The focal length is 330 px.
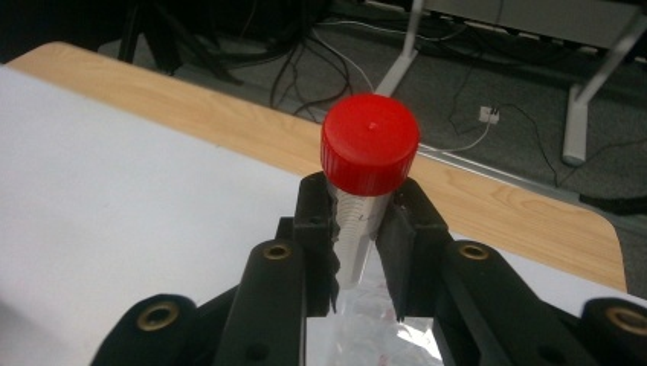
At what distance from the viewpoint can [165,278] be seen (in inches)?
10.45

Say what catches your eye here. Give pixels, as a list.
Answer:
- red-capped clear plastic tube (366, 166)

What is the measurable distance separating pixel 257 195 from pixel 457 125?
118.7 cm

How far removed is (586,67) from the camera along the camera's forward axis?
1.59m

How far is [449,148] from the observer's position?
4.048 ft

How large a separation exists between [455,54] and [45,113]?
1701mm

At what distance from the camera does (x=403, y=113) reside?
69 millimetres

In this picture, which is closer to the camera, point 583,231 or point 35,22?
point 583,231

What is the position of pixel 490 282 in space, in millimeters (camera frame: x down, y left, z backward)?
(19, -31, -61)

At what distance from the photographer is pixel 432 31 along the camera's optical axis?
1736 millimetres

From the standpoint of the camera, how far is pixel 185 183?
32.5 centimetres

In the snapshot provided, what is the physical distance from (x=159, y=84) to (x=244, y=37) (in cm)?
118.8

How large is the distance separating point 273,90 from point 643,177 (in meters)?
1.42

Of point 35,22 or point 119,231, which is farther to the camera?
point 35,22

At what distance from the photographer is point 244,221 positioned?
0.981ft

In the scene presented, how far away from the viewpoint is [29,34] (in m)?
1.03

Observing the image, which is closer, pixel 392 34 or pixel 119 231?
pixel 119 231

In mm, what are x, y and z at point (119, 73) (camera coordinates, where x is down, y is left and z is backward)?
(-157, 293, -475)
